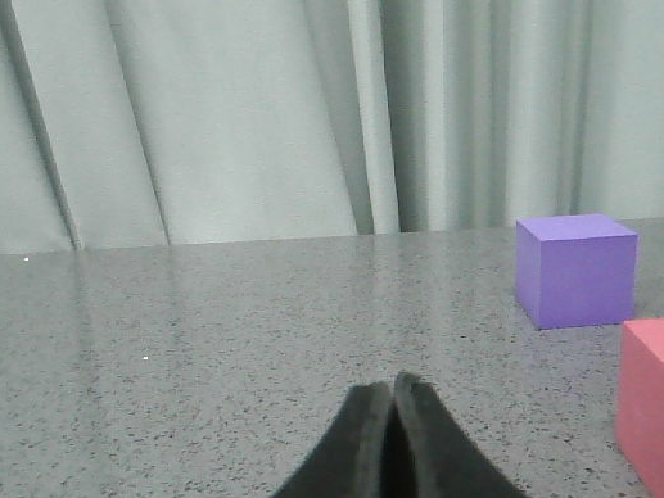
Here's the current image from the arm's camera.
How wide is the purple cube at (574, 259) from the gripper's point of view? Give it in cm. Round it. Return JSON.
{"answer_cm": 8}
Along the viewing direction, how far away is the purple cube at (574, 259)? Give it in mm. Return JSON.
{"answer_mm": 392}
